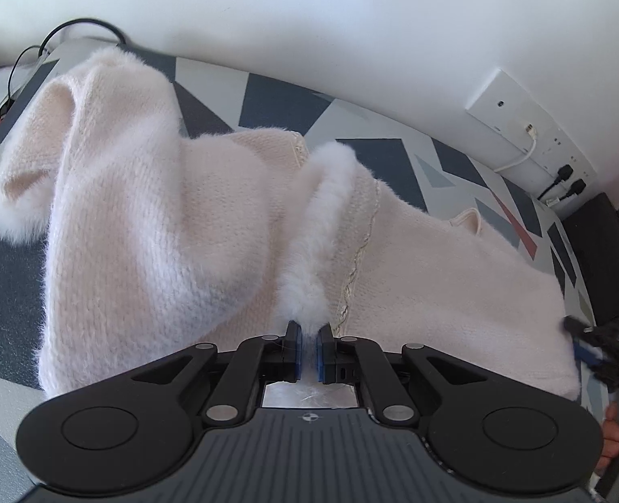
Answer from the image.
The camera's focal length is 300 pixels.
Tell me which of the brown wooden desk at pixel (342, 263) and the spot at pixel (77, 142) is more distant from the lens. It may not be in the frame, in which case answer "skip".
skip
Need depth of the sweater at pixel (154, 238) from the camera. It may not be in the frame, in which case answer "skip".
11.1 centimeters
